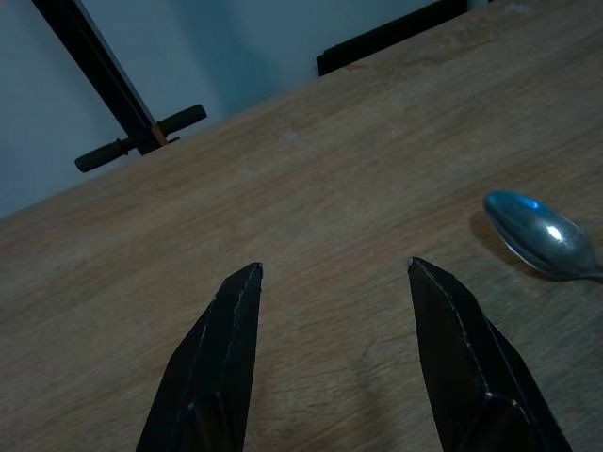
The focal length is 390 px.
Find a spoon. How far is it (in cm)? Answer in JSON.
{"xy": [541, 235], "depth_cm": 20.9}
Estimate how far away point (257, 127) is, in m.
0.385
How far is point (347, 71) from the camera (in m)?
0.418
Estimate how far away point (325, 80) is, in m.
0.415
